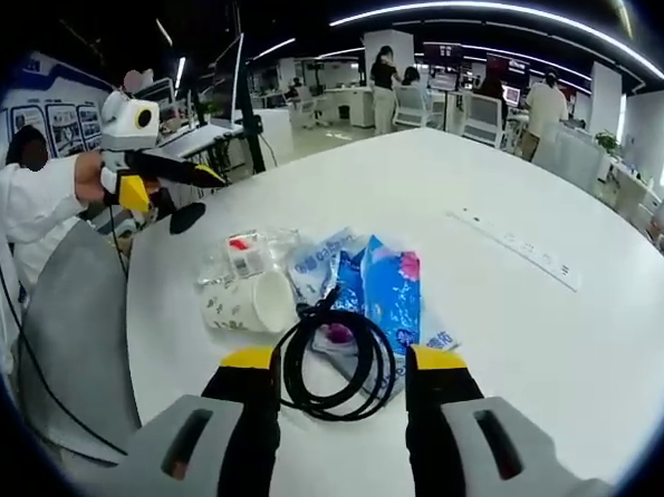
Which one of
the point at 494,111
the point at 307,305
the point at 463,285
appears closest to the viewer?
the point at 307,305

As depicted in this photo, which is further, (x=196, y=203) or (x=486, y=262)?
(x=196, y=203)

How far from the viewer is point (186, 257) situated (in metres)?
0.366

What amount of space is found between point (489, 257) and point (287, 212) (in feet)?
1.187

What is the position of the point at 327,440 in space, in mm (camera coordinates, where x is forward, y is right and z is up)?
(157, -5, -170)

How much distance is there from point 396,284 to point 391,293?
0.014m

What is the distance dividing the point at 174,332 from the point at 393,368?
273 millimetres

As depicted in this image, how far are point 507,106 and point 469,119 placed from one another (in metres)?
0.484

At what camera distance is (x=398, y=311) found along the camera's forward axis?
23.2 cm

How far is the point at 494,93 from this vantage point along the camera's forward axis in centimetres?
159.0

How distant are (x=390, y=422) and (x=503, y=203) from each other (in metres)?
0.478

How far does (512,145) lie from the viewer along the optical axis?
1932 mm

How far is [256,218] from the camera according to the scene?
43.6cm

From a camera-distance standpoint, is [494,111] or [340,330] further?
[494,111]

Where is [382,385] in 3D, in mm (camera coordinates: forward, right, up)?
(177, 43, -119)

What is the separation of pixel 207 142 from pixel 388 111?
127.33 inches

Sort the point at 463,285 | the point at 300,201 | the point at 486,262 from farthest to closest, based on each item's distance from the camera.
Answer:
the point at 300,201 > the point at 486,262 > the point at 463,285

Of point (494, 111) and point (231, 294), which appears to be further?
point (494, 111)

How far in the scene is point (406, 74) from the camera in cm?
227.0

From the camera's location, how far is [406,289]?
251 mm

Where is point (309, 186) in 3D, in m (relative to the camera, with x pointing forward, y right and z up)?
(0.516, -0.050, 0.139)

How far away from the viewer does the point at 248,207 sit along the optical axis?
0.474 meters

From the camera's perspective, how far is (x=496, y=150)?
68.9 cm
